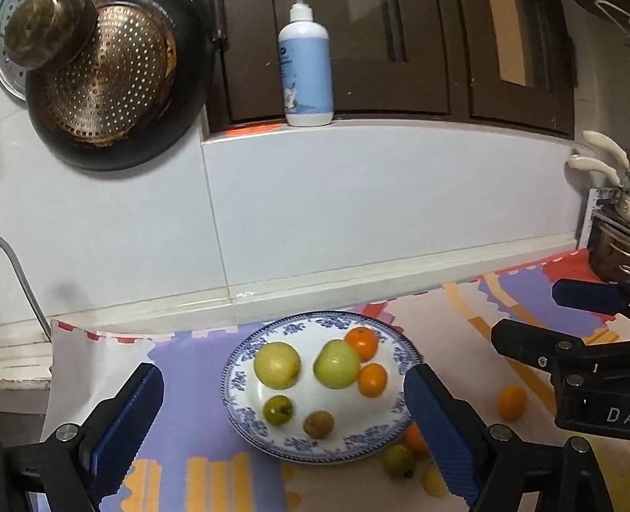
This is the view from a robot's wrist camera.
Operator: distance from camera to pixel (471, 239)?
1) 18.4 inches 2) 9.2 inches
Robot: 1
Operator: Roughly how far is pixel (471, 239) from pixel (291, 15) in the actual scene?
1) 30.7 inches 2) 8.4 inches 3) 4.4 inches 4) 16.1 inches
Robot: 4
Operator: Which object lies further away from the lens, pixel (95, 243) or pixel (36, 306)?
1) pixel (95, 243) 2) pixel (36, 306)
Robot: 1
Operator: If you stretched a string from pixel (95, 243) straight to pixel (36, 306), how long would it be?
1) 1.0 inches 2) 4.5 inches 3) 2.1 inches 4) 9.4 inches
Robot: 2
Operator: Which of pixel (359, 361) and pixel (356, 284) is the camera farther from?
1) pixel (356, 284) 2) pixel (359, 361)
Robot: 1
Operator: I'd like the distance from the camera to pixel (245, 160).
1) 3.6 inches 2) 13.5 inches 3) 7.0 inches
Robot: 2
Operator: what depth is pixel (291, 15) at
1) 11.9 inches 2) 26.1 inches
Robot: 1
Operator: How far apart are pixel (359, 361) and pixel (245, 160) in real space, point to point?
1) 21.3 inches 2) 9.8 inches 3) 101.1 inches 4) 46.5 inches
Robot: 2
